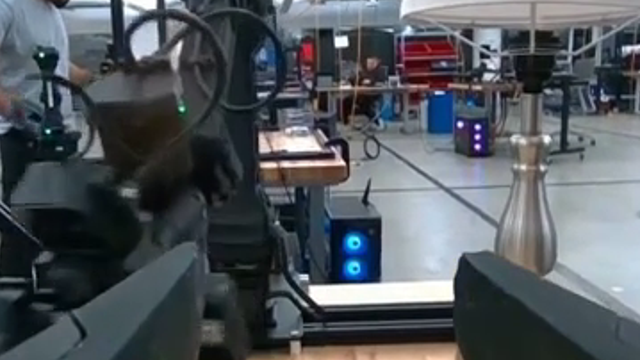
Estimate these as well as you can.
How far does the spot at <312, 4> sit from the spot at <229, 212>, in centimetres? 530.8cm.
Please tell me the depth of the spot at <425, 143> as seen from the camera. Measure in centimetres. 695.3cm.
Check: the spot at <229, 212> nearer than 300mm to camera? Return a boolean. False
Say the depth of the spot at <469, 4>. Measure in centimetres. 49.9cm.
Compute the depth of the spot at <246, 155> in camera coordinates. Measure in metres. 0.626m.
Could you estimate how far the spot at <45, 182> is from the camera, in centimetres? 30.2cm.
